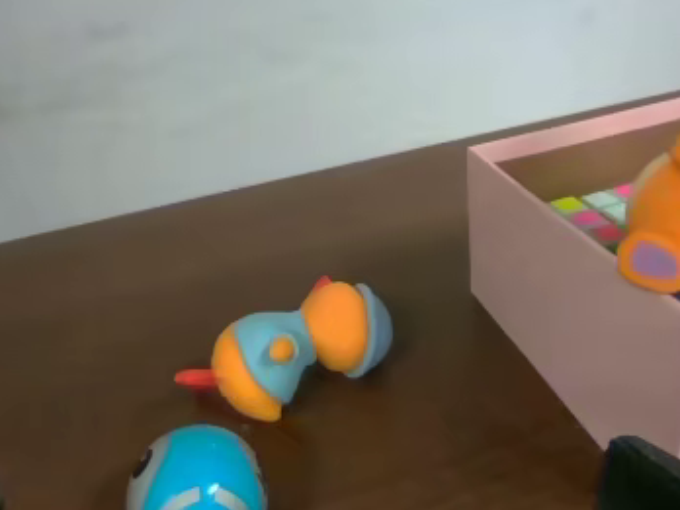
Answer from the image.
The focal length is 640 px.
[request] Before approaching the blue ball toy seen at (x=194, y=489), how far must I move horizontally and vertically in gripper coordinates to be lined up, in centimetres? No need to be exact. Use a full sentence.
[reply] The alignment correction needed for the blue ball toy seen at (x=194, y=489) in gripper coordinates is 4cm left and 12cm down.
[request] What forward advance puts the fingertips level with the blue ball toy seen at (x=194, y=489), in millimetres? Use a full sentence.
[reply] Along the gripper's pointing direction, the blue ball toy seen at (x=194, y=489) lies ahead of the fingertips by 111mm.
